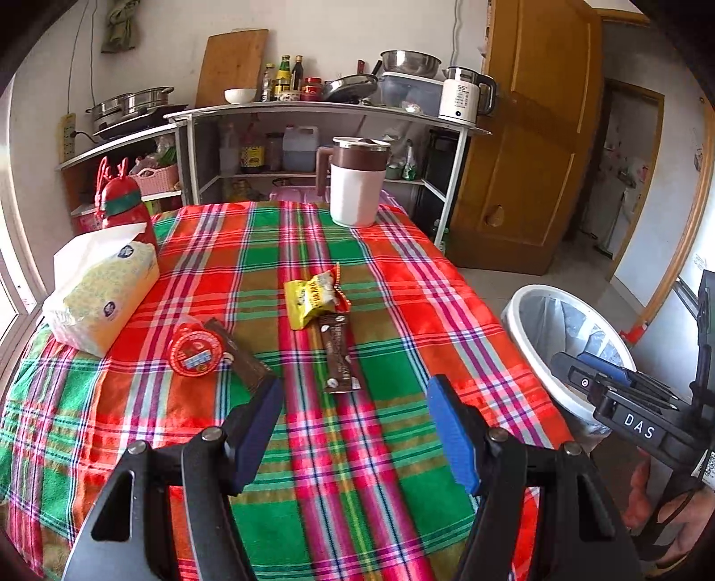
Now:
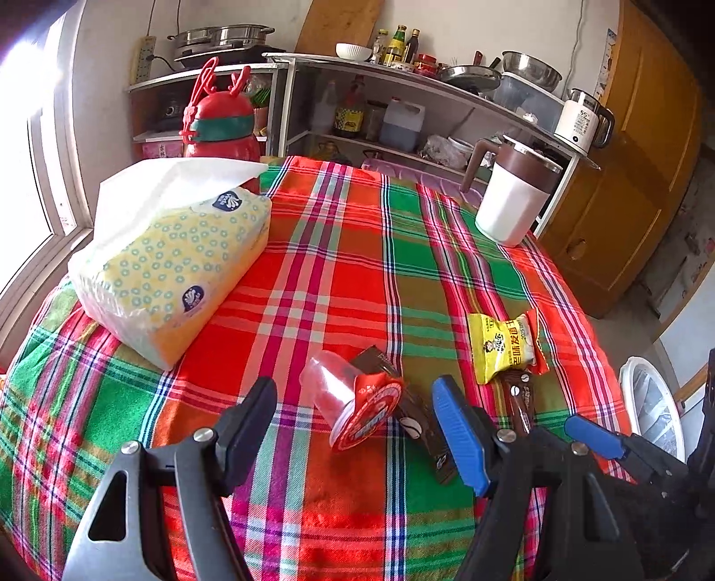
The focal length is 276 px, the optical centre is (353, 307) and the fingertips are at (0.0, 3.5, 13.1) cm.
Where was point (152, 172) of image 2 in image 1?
[80, 244]
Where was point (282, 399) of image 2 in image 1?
[159, 357]
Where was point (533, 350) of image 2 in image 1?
[332, 293]
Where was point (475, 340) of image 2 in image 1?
[290, 300]
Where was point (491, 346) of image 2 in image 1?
[301, 300]
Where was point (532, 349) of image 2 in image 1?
[331, 292]
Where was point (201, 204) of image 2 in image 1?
[111, 257]
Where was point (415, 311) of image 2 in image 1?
[250, 292]
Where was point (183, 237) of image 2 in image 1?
[102, 278]
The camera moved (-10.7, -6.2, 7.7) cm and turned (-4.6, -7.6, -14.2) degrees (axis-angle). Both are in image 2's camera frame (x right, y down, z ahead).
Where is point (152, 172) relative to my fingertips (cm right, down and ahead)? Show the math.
In image 1: (80, 244)
Lens distortion: too large to triangulate
Depth by eye ≈ 12.3 cm
Right of the camera ≈ -12.6 cm
Down from the camera ≈ -8.5 cm
From the fingertips = (right, down, depth) − fingertips = (-12.6, -8.5, 12.3) − (0.0, 3.5, 13.1) = (-12.6, -12.0, -0.8) cm
Between the fingers? no
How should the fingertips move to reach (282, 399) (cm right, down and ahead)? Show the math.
In image 1: (159, 357)
Lens distortion: noticeable, but triangulation still works here
With the camera's turn undone = (159, 357) rotated by (4.6, 7.6, 14.2) degrees = (207, 291)
Shift in y = 291 − 399 = -108 px
Pixels from centre = 291 − 307 = -16 px
Depth = (focal length × move down − pixels from centre × move ahead) / shift = (276 × (-6.2) − (-16) × 7.7) / (-108) = (-1711.2 − (-123.2)) / (-108) = -1588 / (-108) = 14.7 cm
Right of the camera ≈ -4.0 cm
Down from the camera ≈ 5.2 cm
From the fingertips = (right, down, depth) − fingertips = (-4.0, 5.2, 14.7) − (0.0, 3.5, 13.1) = (-4.0, 1.7, 1.6) cm
Between the fingers? no
